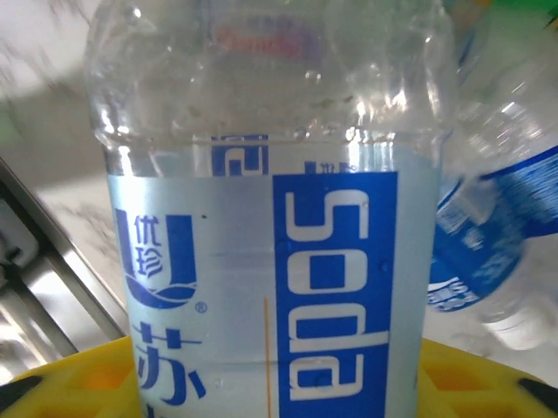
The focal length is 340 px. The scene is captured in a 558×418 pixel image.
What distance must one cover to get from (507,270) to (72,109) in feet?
0.910

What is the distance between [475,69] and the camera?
0.230m

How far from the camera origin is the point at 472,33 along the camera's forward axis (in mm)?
230

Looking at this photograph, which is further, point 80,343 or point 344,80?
point 80,343

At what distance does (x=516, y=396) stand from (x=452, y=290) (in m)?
0.114

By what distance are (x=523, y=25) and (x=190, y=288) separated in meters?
0.276

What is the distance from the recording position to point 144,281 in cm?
5.7

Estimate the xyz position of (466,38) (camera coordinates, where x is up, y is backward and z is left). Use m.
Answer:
(0.117, -0.229, -0.126)

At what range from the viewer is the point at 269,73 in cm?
5.9

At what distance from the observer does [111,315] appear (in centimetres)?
22.0

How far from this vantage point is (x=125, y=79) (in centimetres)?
6.0

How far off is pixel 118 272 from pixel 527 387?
220 mm

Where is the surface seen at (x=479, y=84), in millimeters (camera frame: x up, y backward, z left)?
(86, -229, -136)

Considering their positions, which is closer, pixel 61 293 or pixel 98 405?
pixel 98 405

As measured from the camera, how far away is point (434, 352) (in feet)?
0.245

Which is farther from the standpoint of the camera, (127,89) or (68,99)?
(68,99)

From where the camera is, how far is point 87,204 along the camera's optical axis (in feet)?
0.747
